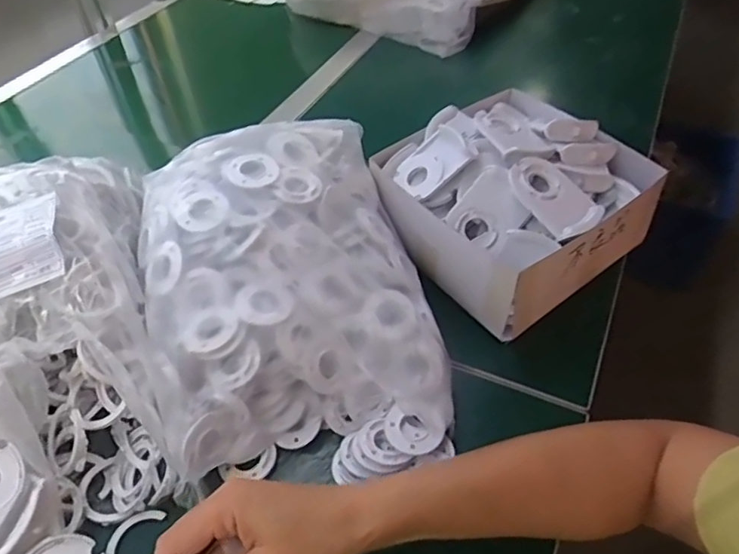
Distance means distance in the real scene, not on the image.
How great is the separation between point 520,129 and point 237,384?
0.355m

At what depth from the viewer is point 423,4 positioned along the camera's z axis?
90.4 cm

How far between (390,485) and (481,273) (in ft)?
0.676

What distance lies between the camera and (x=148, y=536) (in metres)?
0.414

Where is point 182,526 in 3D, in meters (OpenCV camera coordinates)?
(-0.104, 0.139, 0.316)

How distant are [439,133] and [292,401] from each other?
11.25 inches

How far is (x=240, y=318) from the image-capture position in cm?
43.4

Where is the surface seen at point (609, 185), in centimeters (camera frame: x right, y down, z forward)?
(21.5, -8.2, 50.5)

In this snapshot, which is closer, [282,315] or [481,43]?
[282,315]

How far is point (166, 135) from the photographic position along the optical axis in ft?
8.488

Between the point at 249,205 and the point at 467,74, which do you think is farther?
the point at 467,74

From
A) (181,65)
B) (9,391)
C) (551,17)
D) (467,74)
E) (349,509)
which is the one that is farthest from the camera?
(181,65)

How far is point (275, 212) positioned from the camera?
1.534 ft

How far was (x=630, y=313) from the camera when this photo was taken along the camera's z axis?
169.1 centimetres

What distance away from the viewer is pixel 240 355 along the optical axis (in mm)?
430

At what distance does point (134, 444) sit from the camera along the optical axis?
17.27 inches

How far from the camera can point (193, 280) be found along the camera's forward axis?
17.98 inches

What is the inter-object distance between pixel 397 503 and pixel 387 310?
154 mm

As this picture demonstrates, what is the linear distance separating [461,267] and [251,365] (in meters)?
0.200

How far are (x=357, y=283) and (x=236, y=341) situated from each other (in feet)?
0.348

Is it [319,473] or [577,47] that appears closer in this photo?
[319,473]

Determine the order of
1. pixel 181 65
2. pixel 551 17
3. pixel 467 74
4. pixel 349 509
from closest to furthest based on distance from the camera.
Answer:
pixel 349 509 < pixel 467 74 < pixel 551 17 < pixel 181 65

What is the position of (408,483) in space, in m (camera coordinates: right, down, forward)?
(0.024, 0.127, 0.347)
